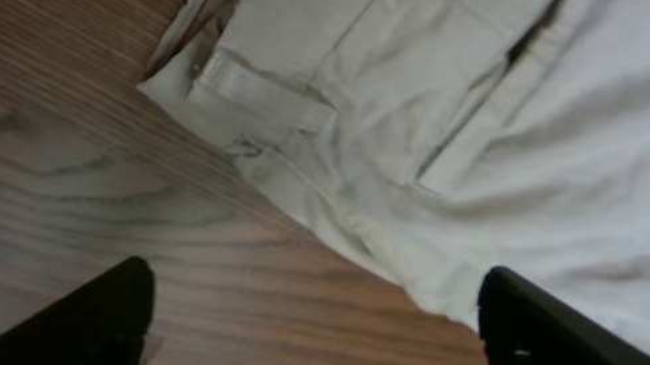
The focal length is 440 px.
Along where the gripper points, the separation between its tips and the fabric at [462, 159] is 0.084 meters.
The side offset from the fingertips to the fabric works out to 0.059 meters to the right.
